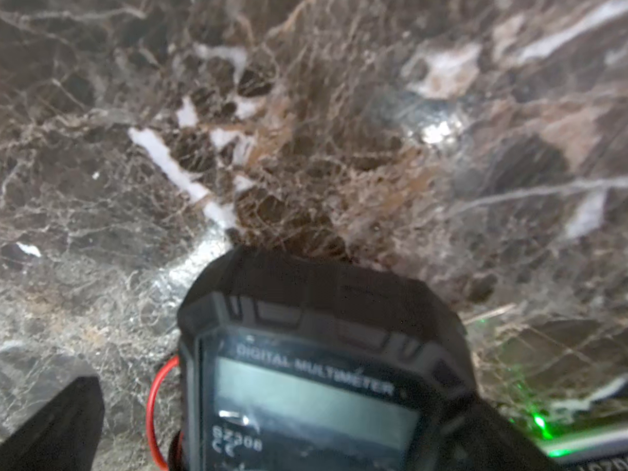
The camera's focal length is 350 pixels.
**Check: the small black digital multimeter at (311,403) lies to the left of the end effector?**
No.

